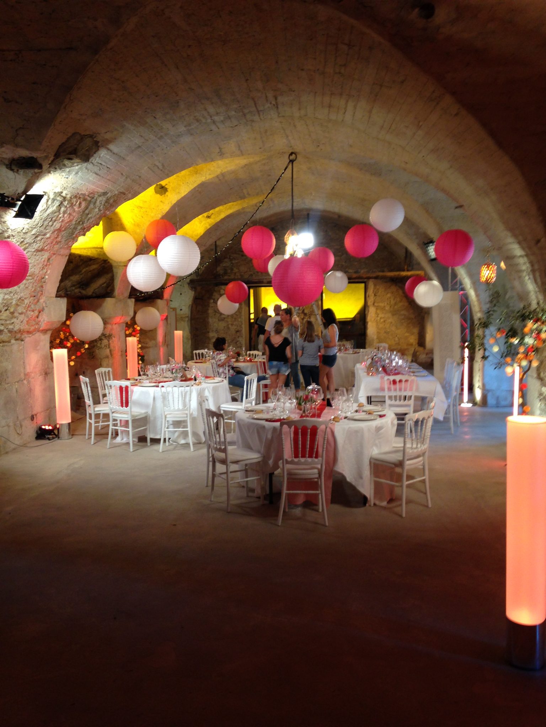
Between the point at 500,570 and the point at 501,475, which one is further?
the point at 501,475

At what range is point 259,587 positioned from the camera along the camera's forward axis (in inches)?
144

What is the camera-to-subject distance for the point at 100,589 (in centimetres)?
367

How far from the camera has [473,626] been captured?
10.5 ft

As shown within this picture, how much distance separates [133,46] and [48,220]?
264cm

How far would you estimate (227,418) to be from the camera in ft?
28.1

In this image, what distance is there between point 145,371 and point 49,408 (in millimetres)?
1553

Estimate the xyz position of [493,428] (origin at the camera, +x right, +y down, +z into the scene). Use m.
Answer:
(3.06, 0.90, 8.34)

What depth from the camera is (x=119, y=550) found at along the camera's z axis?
4262mm

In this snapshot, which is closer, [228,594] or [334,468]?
[228,594]

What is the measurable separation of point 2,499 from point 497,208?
18.2 ft

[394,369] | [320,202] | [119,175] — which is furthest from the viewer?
[320,202]

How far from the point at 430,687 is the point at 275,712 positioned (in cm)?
70

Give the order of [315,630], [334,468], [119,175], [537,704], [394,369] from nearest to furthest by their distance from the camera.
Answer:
[537,704] < [315,630] < [334,468] < [119,175] < [394,369]

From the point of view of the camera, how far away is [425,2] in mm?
4281

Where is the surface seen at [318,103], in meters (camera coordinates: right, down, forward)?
(0.49, -2.81, 6.49)

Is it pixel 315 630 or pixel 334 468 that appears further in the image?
pixel 334 468

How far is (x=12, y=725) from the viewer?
2.45 metres

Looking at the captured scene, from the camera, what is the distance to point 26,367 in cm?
783

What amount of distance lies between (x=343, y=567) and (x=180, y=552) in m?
1.14

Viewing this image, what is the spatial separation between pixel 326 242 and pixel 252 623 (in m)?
14.2

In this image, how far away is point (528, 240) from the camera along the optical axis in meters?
5.79

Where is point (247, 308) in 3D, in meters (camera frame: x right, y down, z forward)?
(-0.72, -1.57, 17.08)
